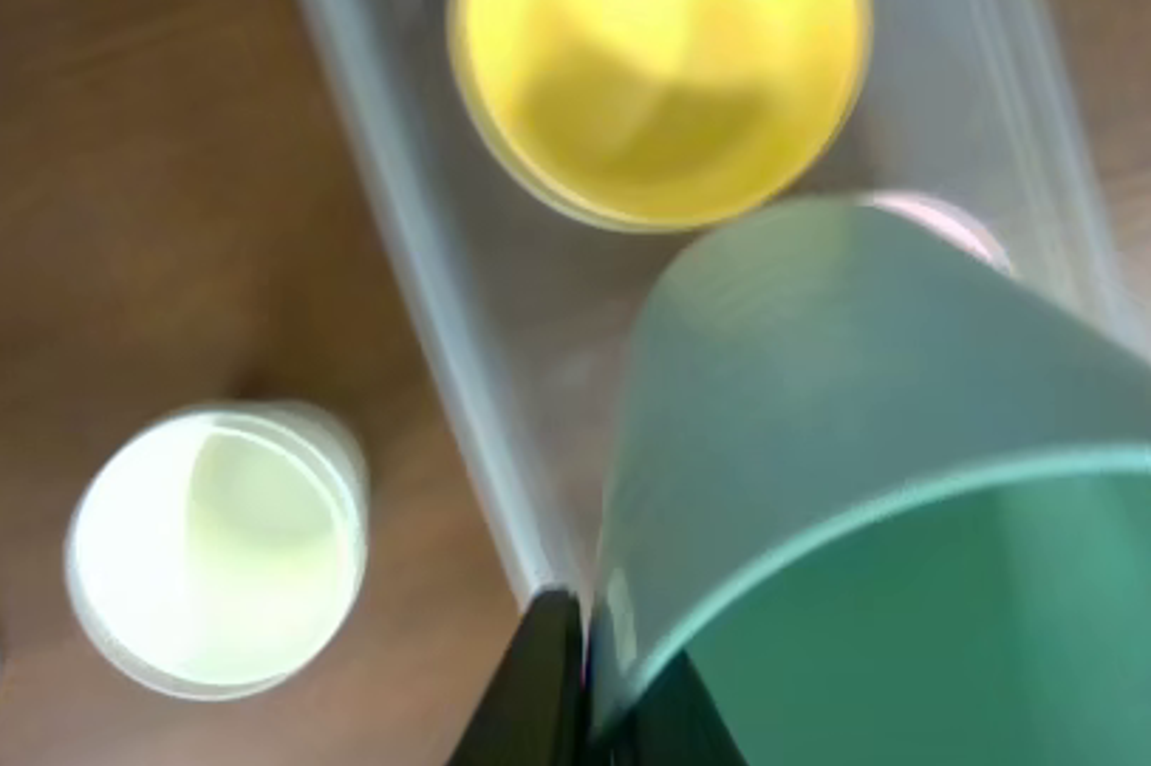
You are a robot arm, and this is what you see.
Q: Looking at the picture, what's the actual width of the cup at 221,515 in cm? Round it.
A: 8
Q: distance from camera to the cup at 221,515 in cm? Round it.
A: 31
